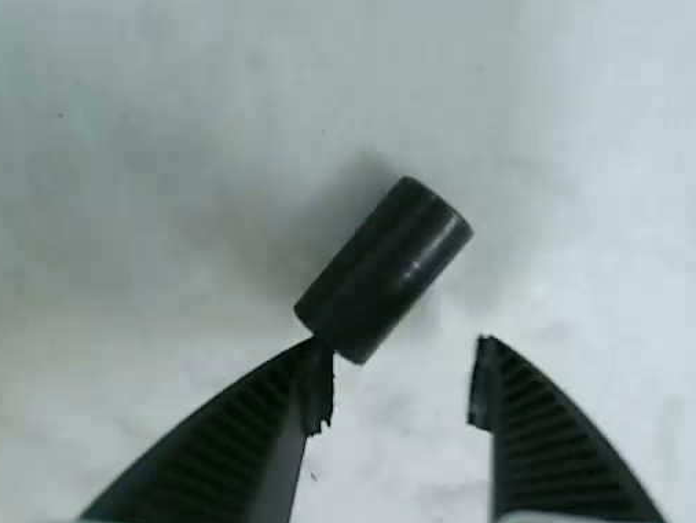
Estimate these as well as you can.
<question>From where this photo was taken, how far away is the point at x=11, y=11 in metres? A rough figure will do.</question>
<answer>0.11</answer>
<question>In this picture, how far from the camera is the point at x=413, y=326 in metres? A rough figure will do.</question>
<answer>0.13</answer>
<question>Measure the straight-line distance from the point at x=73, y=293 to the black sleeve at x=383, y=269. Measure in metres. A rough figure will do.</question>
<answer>0.06</answer>
